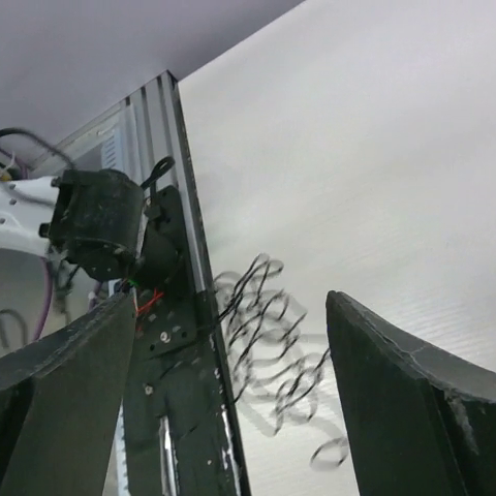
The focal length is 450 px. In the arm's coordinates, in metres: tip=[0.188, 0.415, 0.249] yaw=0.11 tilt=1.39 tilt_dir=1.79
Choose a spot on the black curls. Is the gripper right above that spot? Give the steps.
Black curls: at (266, 335)
Where the gripper would land: (382, 398)
Error right in the image: about -0.095 m
Error up in the image: about 0.062 m
Image right, in the arm's axes = (cos(yaw), sin(yaw)) = (cos(0.11), sin(0.11)) = (0.994, 0.110)
Image up, in the arm's axes = (-sin(yaw), cos(yaw)) = (-0.110, 0.994)
Move = error right * image right + error up * image up = -0.095 * (0.994, 0.110) + 0.062 * (-0.110, 0.994) = (-0.101, 0.051) m
New position = tip + move = (0.188, 0.415) + (-0.101, 0.051) = (0.087, 0.466) m
Distance to move = sqrt((-0.101)^2 + 0.051^2) = 0.113 m
Lined up (within 0.02 m)? 0.113 >= 0.02, so no
